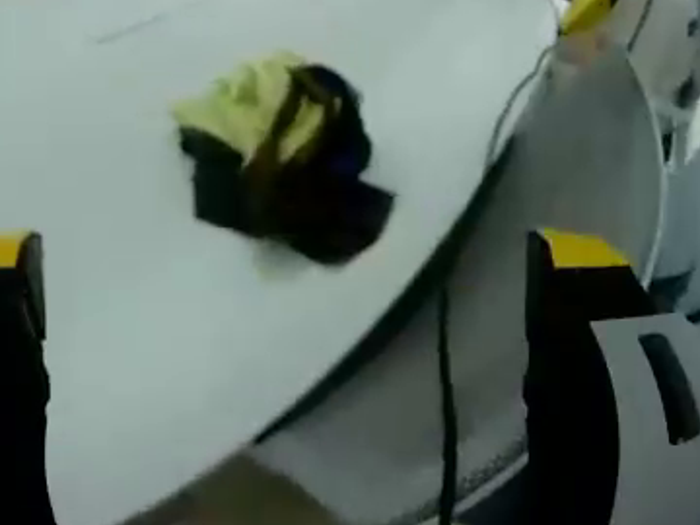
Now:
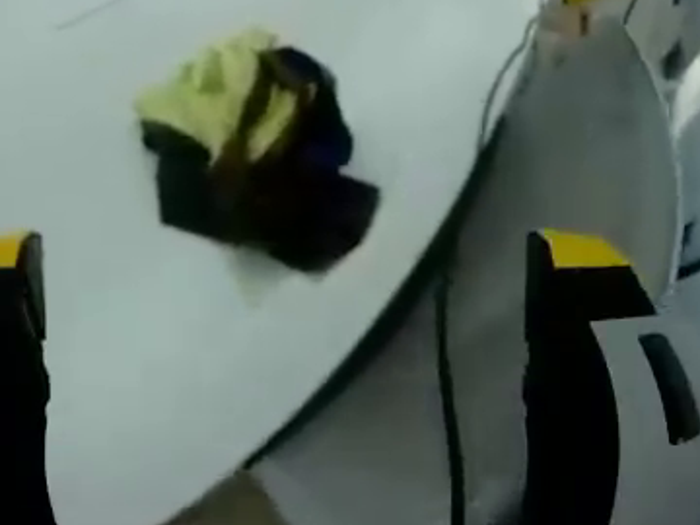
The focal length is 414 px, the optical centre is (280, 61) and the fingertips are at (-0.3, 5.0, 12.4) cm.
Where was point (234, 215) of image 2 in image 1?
[262, 215]
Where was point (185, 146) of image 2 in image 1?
[220, 152]
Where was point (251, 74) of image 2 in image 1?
[284, 88]
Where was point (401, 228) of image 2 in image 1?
[413, 230]
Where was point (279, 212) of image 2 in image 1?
[301, 214]
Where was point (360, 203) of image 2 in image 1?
[376, 207]
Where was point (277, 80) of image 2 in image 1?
[307, 93]
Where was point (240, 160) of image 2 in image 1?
[271, 162]
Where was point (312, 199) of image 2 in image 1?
[332, 201]
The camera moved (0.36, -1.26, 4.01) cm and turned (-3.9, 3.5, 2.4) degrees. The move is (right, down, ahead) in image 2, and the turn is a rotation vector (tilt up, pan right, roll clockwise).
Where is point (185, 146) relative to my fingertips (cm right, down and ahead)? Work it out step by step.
Match in image 1: (220, 152)
Lens distortion: too large to triangulate
Depth by eye ≈ 35.4 cm
Right of the camera ≈ -8.4 cm
Down from the camera ≈ 7.5 cm
Offset = (right, down, depth) − fingertips = (-8.4, 7.5, 35.4) − (-0.3, 5.0, 12.4) = (-8.1, 2.5, 23.0) cm
Between the fingers? no
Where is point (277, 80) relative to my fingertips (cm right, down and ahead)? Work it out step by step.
Match in image 1: (307, 93)
Lens distortion: small
Corrected for the turn = (307, 93) rotated by (3.9, -3.5, -2.4) degrees = (282, 64)
Shift in y = 64 − 80 = -16 px
Pixels from centre = 64 − 61 = 3 px
Depth = (focal length × move down − pixels from centre × move ahead) / shift = (414 × (-1.26) − 3 × 4.01) / (-16) = (-521.64 − 12.03) / (-16) = -533.67 / (-16) = 33.4 cm
Right of the camera = (x − centre x) × depth / focal length = (277 − 280) × 33.4 / 414 = -0.2 cm
Down from the camera = (y − centre y) × depth / focal length = (80 − 61) × 33.4 / 414 = 1.5 cm
Offset = (right, down, depth) − fingertips = (-0.2, 1.5, 33.4) − (-0.3, 5.0, 12.4) = (0.1, -3.5, 21.0) cm
Between the fingers? no
